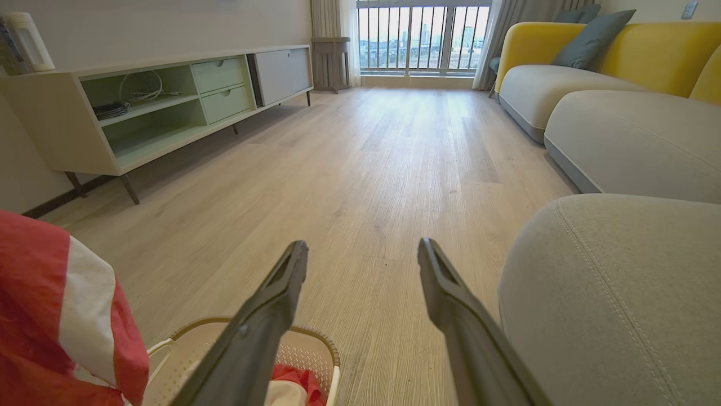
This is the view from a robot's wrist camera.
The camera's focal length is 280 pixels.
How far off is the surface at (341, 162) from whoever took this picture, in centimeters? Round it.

Roughly 153 centimeters

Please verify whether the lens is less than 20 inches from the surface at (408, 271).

No

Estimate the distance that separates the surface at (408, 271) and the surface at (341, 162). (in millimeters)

Roughly 868 millimeters

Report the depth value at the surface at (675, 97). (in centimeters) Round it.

Roughly 112 centimeters

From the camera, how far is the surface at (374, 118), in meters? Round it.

Roughly 2.31 meters

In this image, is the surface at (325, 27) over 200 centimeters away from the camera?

Yes

